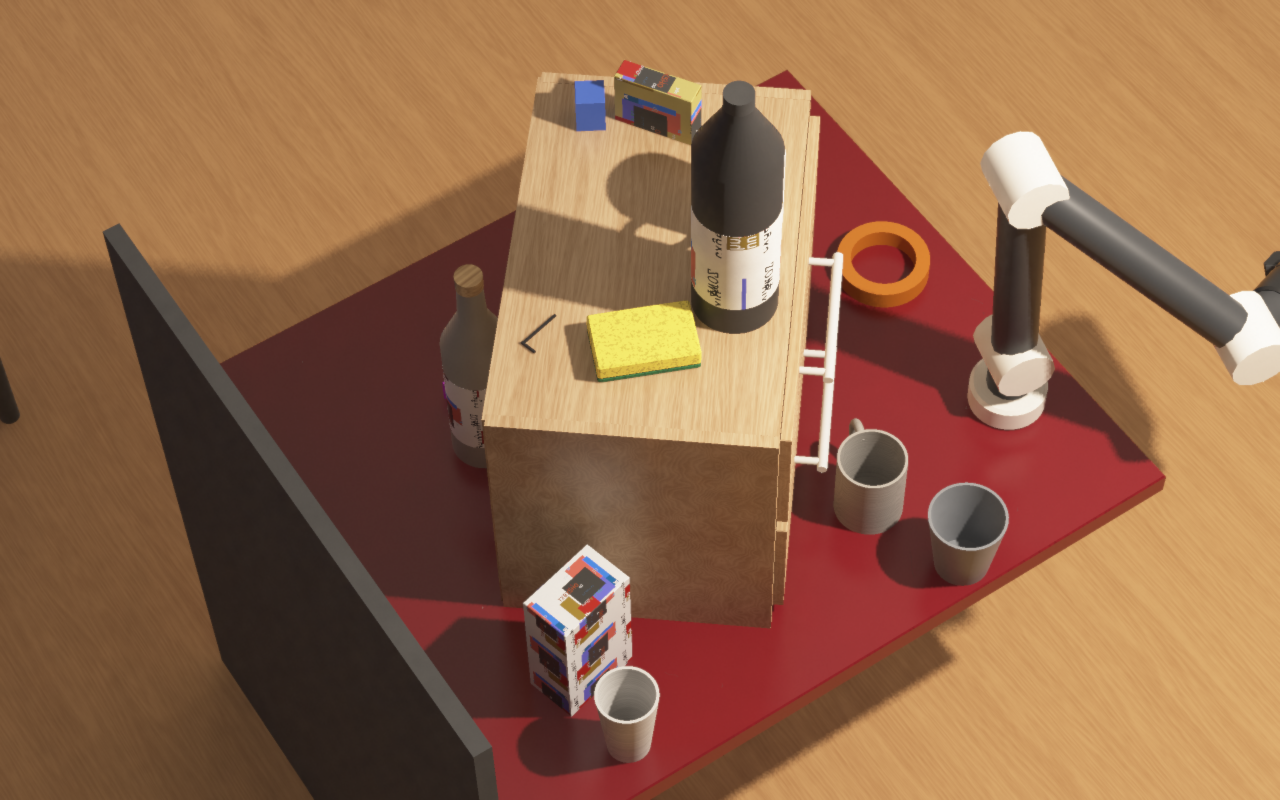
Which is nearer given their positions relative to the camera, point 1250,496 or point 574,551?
point 574,551

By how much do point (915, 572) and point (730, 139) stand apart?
2.147 feet

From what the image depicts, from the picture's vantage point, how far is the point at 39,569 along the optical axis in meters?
3.743

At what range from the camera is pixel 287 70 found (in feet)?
13.943

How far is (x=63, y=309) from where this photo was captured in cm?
399.4

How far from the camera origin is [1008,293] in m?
2.929

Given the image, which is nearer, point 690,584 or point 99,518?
point 690,584

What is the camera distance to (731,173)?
2.569 m

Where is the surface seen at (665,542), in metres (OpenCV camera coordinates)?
(0.026, 0.146, 2.846)

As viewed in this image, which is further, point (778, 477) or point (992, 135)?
point (992, 135)

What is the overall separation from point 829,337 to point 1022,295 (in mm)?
221

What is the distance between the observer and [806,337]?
318.6cm

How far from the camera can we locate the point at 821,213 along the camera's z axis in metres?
3.289

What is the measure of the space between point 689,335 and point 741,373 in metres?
0.063

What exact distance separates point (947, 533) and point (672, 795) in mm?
701

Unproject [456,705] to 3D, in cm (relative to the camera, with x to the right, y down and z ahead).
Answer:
(-17.1, 28.4, 258.8)

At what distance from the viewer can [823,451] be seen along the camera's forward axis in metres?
2.981
